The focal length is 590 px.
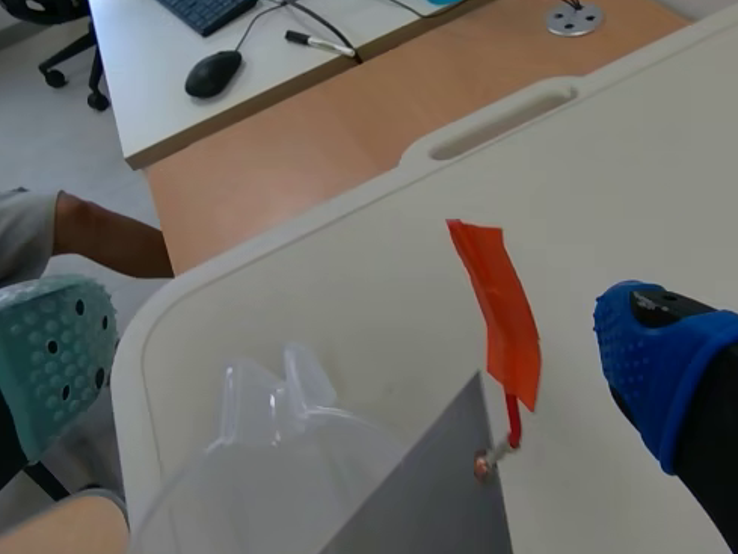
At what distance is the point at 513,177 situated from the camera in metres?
0.332

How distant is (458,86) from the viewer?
2.412 ft

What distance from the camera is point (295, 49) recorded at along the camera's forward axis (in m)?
0.857

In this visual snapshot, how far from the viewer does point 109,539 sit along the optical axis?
1.690 feet

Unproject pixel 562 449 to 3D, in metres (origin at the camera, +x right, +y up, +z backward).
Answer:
(0.081, -0.072, -0.241)

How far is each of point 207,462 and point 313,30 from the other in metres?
0.798

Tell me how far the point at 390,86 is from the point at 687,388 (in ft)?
2.418

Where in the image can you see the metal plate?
[409,541]

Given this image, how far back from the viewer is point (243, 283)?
34.0cm

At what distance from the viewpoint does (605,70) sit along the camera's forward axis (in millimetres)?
361

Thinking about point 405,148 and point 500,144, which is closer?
point 500,144

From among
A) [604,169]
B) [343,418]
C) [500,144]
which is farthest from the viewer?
[500,144]

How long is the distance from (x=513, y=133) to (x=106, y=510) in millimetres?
470

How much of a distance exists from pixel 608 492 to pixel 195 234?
1.886 ft

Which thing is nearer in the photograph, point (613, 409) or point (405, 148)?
point (613, 409)

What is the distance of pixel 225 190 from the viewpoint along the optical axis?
2.401ft

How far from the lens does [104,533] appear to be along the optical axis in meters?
0.519

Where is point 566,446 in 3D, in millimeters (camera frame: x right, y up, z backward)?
(83, -71, -241)
